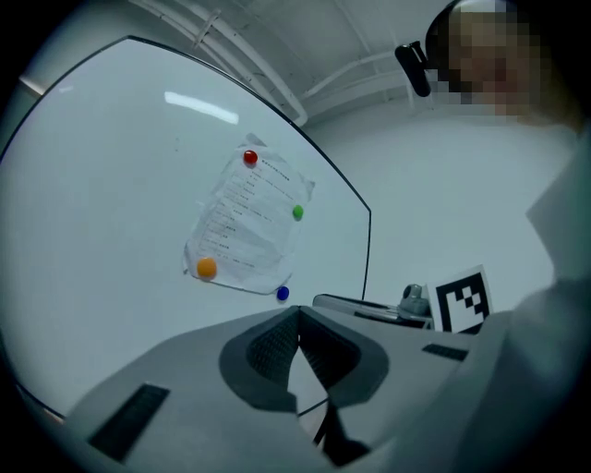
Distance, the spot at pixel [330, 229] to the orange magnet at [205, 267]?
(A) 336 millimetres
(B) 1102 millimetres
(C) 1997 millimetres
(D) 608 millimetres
(A)

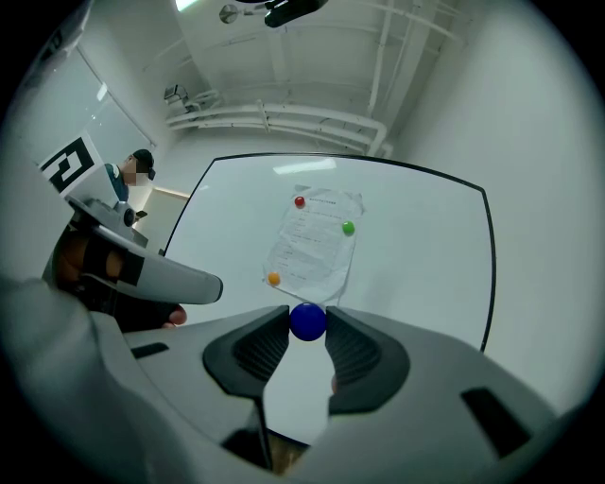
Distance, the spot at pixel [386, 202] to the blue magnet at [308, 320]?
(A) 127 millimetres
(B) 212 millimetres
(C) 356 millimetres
(C)

